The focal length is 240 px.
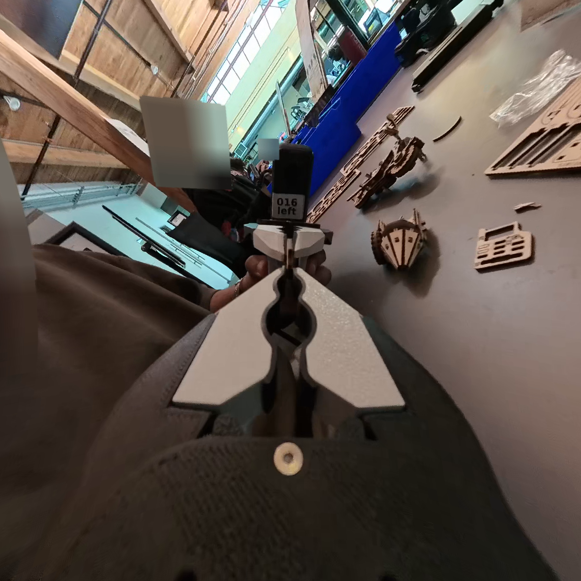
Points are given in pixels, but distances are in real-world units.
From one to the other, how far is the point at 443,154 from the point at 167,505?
36.8 centimetres

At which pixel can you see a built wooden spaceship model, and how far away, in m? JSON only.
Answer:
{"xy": [401, 243], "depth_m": 0.199}

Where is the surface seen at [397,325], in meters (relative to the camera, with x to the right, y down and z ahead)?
(0.084, 0.028, 0.191)

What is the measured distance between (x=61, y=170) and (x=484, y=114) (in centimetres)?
549.5

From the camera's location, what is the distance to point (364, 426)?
60 millimetres

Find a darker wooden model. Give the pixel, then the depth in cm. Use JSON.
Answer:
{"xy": [389, 169], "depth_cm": 29.8}

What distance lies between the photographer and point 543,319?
122 mm

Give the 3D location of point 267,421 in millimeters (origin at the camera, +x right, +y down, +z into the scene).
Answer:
(-24, 133, 248)

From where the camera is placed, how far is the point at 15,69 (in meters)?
1.511

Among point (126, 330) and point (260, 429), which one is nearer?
point (260, 429)

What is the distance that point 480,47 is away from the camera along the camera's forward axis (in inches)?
14.63

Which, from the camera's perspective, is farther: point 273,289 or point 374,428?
point 273,289

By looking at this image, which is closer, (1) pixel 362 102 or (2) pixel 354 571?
(2) pixel 354 571

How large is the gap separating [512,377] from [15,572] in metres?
0.290

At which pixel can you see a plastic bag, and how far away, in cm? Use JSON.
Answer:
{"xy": [540, 91], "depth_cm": 21.1}

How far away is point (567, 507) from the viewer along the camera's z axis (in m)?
0.085

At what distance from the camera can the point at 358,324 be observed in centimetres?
9.0

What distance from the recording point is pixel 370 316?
22.1 centimetres

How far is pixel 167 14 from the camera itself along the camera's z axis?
3797 mm

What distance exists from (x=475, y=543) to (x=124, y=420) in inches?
2.94
